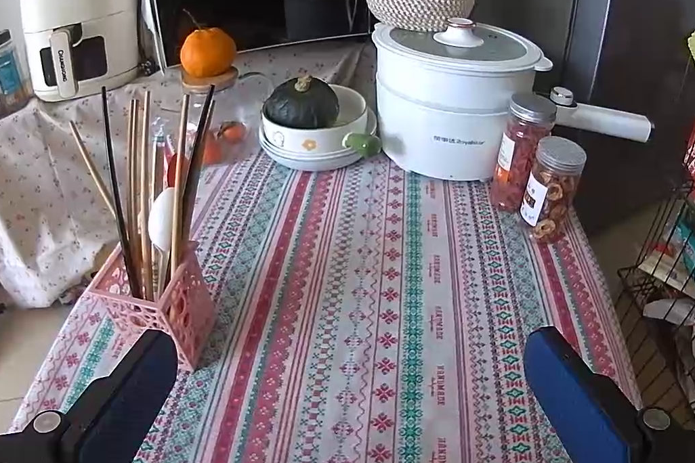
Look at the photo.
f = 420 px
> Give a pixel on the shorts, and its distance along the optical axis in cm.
This photo doesn't show any shorts.
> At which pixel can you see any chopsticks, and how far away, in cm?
(143, 170), 31.7 centimetres
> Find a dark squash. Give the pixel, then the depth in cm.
(309, 123), 54.3 centimetres
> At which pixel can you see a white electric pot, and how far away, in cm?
(452, 103), 47.2 centimetres
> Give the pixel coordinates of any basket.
(167, 302)
